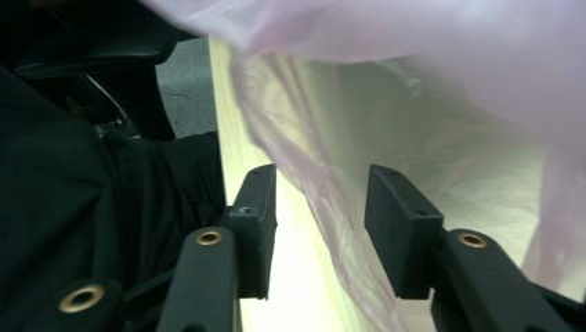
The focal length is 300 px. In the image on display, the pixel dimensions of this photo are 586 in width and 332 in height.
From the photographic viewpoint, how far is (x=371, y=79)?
291 millimetres

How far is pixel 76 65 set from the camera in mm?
437

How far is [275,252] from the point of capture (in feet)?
0.784

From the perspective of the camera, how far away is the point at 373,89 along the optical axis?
11.35 inches

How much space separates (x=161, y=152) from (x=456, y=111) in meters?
0.362

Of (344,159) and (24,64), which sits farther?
(24,64)

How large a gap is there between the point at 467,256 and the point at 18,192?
352 millimetres

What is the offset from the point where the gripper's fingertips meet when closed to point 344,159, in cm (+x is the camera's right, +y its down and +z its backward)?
(3.8, -1.2, -15.6)

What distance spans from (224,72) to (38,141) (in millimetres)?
208

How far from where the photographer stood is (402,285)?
78mm

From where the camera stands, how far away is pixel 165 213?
35.1 cm

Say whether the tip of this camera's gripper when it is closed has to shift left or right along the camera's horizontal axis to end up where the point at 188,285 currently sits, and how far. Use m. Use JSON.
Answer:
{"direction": "left", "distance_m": 0.028}

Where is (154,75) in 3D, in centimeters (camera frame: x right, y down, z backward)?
(-23.4, -15.3, -50.6)

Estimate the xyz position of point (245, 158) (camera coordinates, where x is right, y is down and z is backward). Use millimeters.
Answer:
(-46, -7, -294)

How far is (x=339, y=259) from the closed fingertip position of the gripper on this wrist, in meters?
0.130

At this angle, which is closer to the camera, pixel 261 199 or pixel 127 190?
pixel 261 199

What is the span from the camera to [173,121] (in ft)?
4.327

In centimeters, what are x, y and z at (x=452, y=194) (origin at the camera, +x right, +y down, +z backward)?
(13.0, 2.3, -24.4)

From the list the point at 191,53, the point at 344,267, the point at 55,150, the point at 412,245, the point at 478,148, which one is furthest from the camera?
the point at 191,53

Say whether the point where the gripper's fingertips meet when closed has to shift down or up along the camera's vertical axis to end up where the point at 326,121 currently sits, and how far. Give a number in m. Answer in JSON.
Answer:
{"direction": "up", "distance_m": 0.049}

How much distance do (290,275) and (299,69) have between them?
0.640 feet

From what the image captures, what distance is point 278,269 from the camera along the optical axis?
0.759 ft

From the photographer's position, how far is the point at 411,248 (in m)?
0.074

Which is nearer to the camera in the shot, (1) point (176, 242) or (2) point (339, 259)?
(2) point (339, 259)

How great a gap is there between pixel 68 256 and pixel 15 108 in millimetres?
162

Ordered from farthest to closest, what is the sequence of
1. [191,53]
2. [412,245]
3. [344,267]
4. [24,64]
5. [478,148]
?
[191,53] → [24,64] → [478,148] → [344,267] → [412,245]
